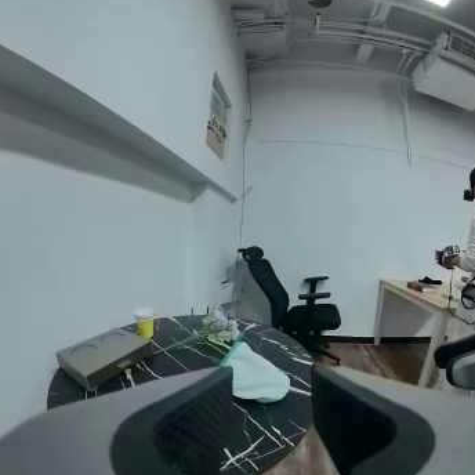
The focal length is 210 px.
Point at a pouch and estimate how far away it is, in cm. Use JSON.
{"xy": [258, 380], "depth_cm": 46.0}
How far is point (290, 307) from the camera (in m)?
2.169
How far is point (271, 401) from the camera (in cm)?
44.0
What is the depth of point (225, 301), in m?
1.894
